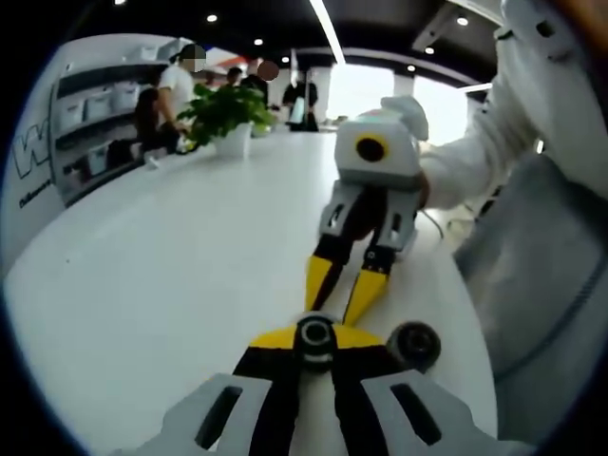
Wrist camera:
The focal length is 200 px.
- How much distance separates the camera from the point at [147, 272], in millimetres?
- 174 mm
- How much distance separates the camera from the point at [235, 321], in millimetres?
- 143 mm
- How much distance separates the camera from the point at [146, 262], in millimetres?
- 186 mm
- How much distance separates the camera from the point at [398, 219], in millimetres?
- 156 mm
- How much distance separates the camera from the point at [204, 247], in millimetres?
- 221 mm
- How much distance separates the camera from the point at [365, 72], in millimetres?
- 3793 mm
